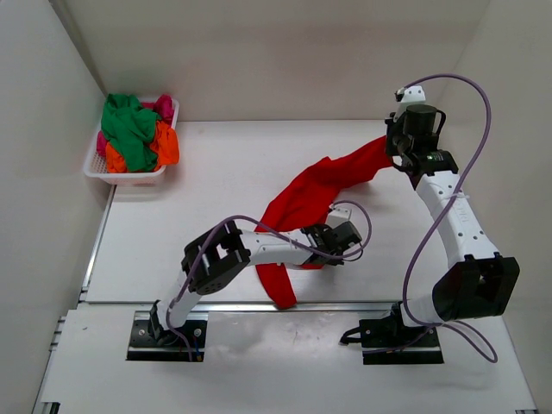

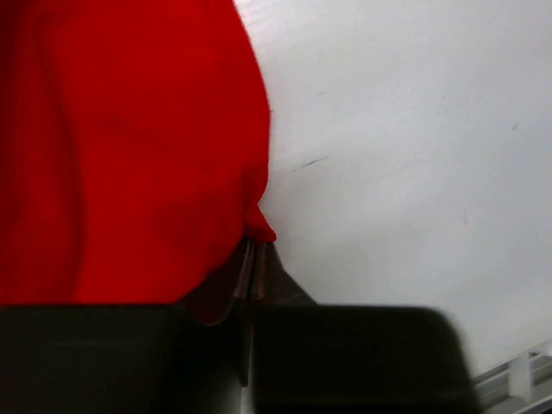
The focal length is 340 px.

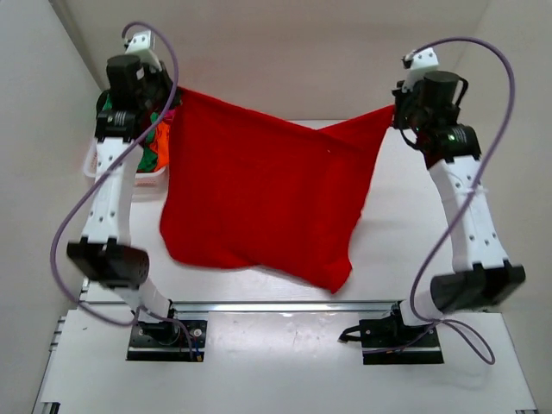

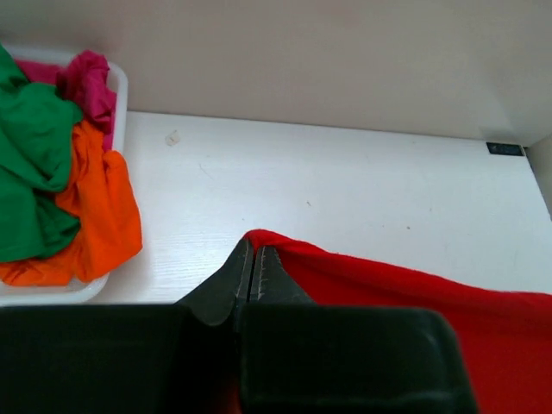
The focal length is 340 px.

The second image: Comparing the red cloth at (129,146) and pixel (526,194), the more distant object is pixel (526,194).
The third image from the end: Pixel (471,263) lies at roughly 17.5 centimeters from the camera.
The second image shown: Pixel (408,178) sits 15.7 centimeters from the camera.
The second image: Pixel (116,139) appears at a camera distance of 12.6 centimeters.
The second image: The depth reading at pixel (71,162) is 12.5 centimeters.
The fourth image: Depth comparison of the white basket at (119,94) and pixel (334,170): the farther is pixel (334,170).
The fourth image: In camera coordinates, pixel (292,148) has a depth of 64.6 centimeters.
